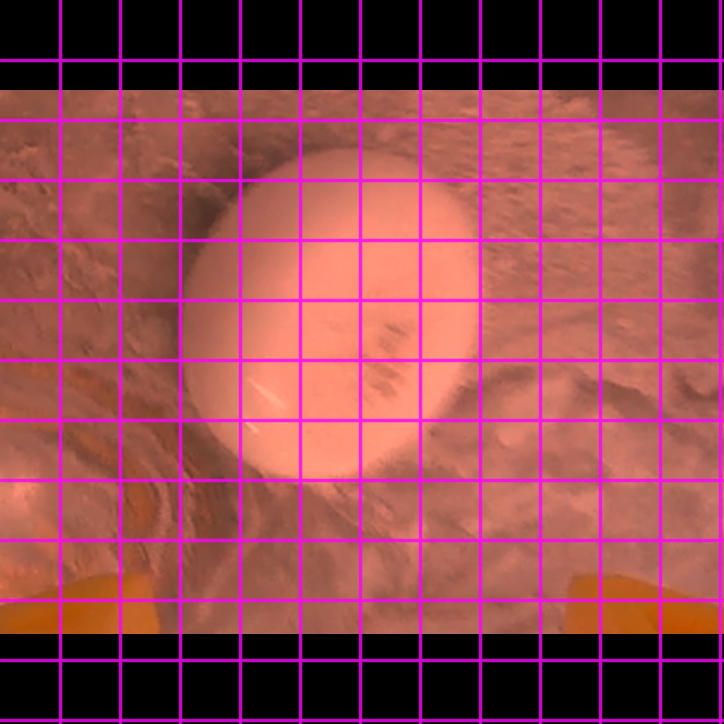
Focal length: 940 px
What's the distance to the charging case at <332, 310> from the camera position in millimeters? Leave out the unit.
131
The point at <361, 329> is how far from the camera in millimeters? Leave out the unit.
135
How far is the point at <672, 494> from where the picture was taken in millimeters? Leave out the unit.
278
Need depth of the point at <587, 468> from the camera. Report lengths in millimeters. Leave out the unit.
239
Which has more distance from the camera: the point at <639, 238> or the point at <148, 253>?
point at <639, 238>
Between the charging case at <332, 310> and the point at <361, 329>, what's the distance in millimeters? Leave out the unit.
6
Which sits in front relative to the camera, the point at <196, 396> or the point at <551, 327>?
point at <196, 396>
